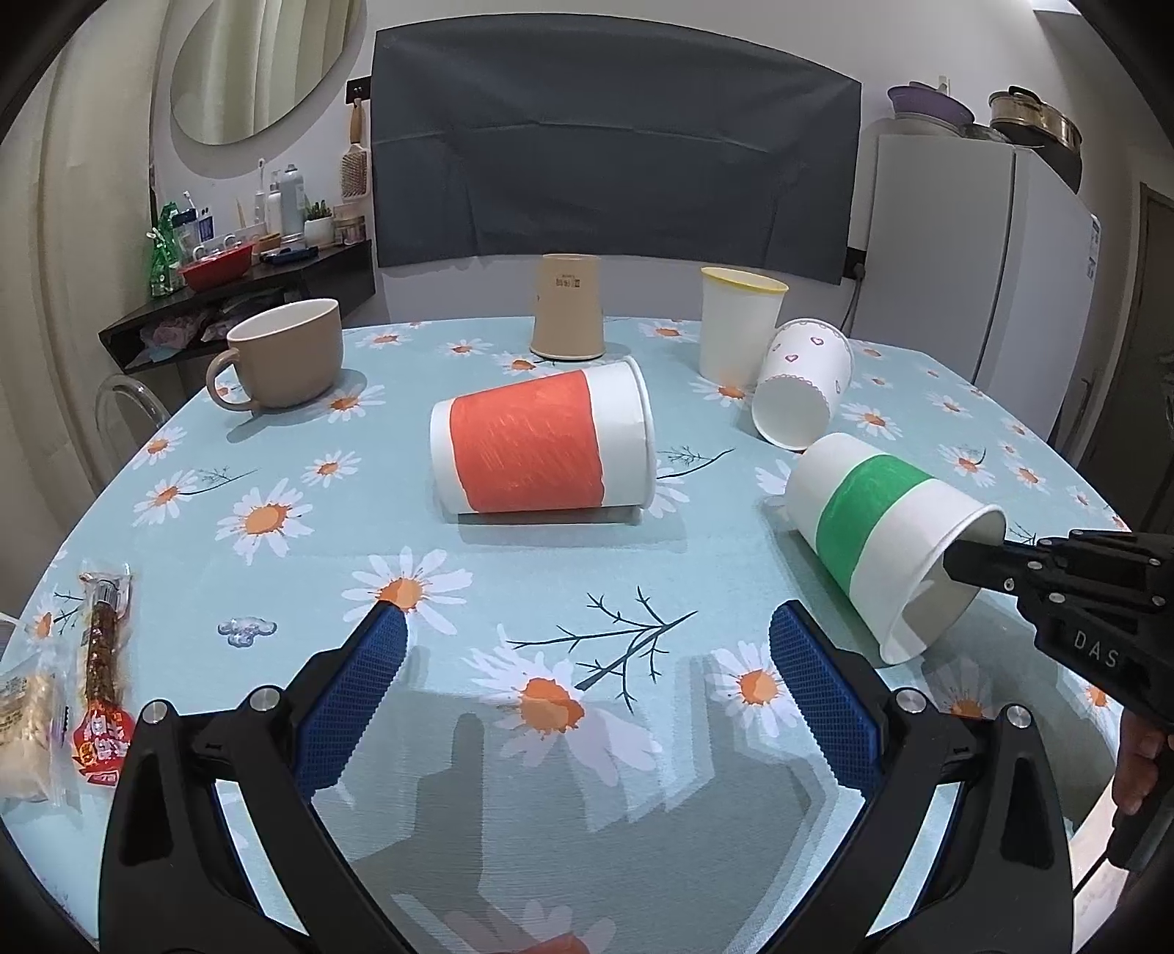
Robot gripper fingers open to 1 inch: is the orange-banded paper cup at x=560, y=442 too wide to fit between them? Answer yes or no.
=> Yes
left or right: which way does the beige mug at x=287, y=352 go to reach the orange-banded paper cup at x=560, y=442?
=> Right
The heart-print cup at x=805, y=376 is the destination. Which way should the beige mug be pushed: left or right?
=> Right
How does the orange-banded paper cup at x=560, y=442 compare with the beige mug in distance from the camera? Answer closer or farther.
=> Closer
